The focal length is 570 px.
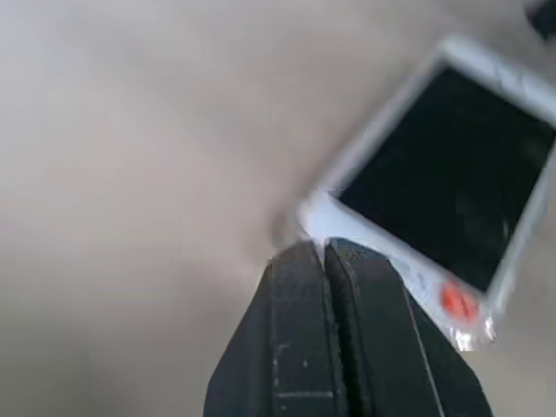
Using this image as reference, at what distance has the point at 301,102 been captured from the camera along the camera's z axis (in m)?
0.184

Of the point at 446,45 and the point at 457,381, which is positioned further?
the point at 446,45

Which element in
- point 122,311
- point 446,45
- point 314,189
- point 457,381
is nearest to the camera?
point 457,381

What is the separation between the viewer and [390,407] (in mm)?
57

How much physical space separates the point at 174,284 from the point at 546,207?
0.409 ft

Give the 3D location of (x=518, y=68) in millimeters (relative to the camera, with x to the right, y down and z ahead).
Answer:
(93, -54, 221)

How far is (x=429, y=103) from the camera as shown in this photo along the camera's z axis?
7.73 inches

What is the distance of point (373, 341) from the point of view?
0.210ft

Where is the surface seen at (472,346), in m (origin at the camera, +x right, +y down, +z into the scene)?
(0.051, 0.036, 0.147)

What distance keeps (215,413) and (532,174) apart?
159mm

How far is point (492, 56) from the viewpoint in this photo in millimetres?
221

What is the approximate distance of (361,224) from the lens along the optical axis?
0.155 meters

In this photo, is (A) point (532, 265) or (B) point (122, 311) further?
(A) point (532, 265)

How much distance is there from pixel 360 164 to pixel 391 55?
0.062 metres

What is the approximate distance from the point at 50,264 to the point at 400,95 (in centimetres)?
12.8

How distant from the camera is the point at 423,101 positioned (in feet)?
0.644

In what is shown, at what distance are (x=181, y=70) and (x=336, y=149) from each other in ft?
0.178

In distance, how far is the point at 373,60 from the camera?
0.678ft

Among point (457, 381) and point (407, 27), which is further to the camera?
point (407, 27)

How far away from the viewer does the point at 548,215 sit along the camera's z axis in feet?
0.594

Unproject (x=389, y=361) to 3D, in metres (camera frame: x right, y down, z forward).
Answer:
(0.012, 0.017, 0.062)

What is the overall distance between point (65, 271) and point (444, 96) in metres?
0.141

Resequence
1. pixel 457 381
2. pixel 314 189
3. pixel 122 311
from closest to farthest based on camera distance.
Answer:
pixel 457 381
pixel 122 311
pixel 314 189
